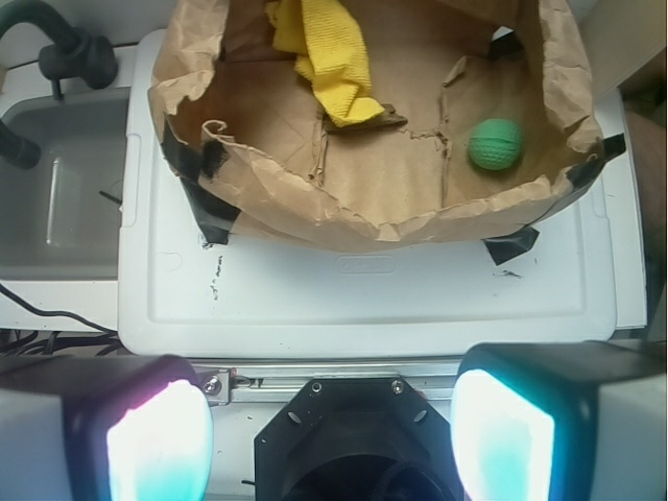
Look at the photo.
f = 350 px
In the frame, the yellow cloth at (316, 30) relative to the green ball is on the left.
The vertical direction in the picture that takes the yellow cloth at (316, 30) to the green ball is down.
